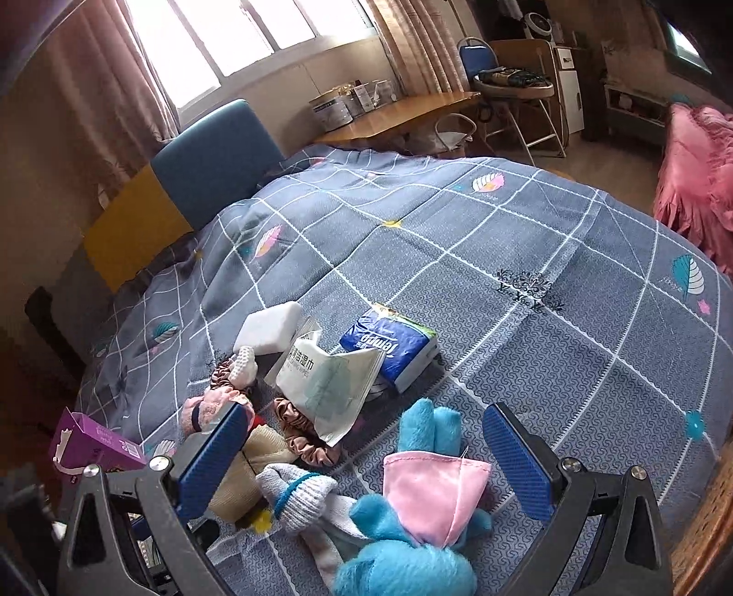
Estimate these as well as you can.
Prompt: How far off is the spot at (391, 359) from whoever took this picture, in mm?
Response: 216 millimeters

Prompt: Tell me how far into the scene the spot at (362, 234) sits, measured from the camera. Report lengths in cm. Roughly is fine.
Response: 37 centimeters

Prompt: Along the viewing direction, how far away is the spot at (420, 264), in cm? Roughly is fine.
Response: 30 centimeters

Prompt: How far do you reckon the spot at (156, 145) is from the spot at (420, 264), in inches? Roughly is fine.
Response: 40 inches

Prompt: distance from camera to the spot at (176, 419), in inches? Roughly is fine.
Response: 12 inches

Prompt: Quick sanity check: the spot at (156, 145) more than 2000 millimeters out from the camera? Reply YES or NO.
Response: NO

